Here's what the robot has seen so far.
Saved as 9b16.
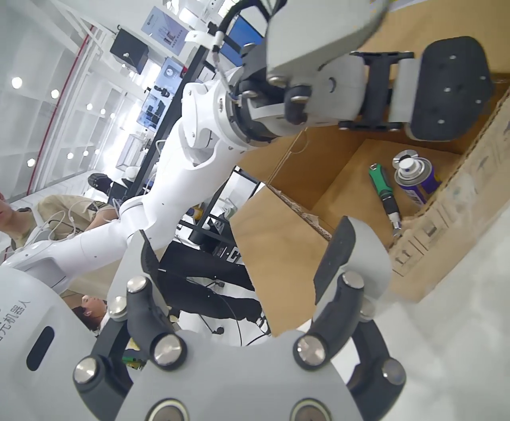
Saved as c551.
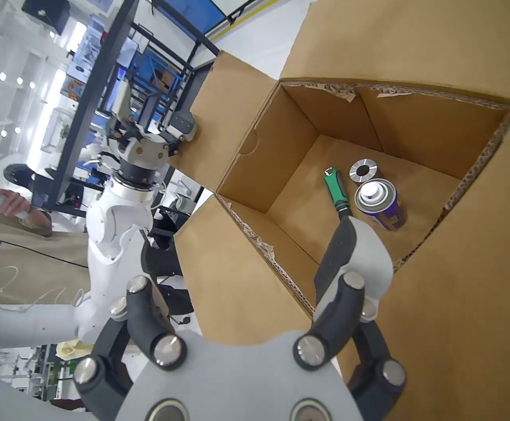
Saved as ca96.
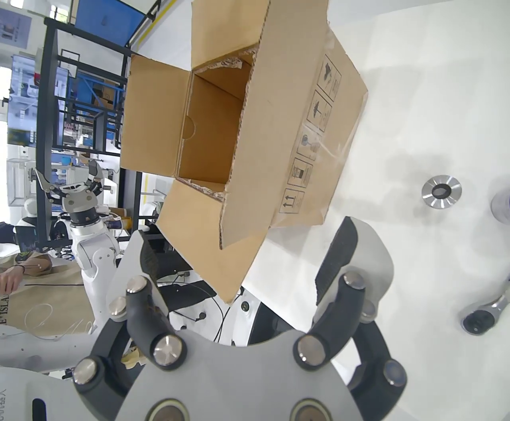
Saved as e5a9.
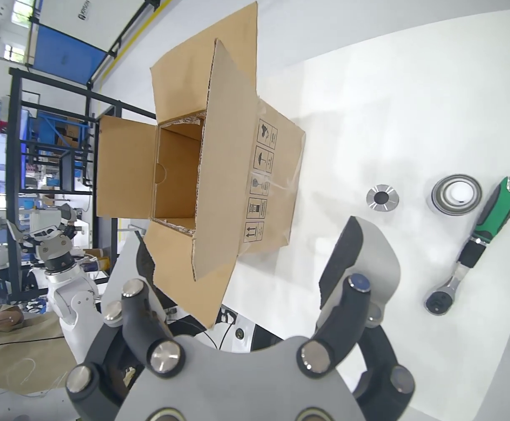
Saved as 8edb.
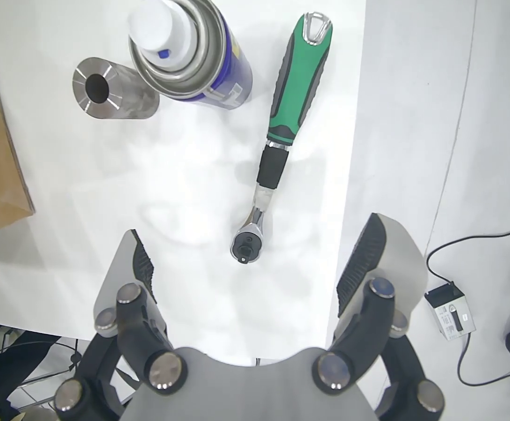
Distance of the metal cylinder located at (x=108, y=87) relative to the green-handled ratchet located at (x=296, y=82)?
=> About 12.9 centimetres.
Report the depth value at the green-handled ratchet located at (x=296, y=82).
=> About 15.6 centimetres.
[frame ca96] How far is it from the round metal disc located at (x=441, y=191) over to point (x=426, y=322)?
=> About 18.6 centimetres.
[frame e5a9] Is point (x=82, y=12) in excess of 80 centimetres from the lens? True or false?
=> True.
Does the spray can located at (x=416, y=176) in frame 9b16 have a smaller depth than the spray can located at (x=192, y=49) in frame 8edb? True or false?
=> False.
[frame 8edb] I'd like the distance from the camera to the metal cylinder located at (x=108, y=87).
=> About 15.0 centimetres.
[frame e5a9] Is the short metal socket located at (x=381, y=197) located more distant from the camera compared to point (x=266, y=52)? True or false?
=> False.
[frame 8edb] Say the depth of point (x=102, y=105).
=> About 15.0 centimetres.
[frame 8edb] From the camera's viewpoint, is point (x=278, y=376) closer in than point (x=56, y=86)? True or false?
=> True.
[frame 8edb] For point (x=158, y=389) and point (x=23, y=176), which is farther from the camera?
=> Point (x=23, y=176).
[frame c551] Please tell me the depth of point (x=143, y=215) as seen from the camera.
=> About 37.6 centimetres.
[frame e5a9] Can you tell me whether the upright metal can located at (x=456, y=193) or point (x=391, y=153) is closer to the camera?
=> The upright metal can located at (x=456, y=193).
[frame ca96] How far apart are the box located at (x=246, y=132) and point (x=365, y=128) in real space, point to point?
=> About 27.7 centimetres.
